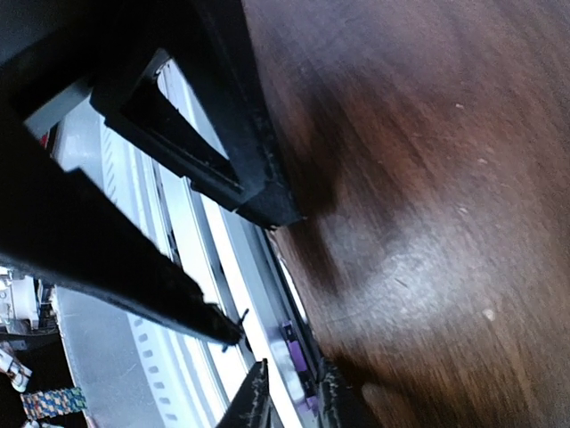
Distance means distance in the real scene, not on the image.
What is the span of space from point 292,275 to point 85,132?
32.6 cm

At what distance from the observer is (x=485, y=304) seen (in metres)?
0.06

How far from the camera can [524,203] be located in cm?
5.9

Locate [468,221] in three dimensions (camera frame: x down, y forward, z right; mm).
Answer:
(2, 68, 46)

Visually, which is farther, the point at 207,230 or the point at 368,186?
the point at 207,230

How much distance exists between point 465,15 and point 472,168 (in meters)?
0.05

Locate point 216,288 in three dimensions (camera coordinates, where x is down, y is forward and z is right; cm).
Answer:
(3.3, 12.7, -3.2)

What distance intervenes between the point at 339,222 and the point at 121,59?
0.261 ft

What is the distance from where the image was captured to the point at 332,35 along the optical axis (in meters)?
0.10

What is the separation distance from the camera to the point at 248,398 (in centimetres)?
6.9

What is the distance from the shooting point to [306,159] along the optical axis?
0.10m

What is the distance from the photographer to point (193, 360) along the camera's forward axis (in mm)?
137

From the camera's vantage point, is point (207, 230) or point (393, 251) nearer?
point (393, 251)

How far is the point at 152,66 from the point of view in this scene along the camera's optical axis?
2.70 inches

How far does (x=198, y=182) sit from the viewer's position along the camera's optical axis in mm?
90

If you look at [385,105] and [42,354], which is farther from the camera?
[42,354]

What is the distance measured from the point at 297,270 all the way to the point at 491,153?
7.1 centimetres

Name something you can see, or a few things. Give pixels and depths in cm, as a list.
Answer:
- purple chip (295, 346): 10.0 cm
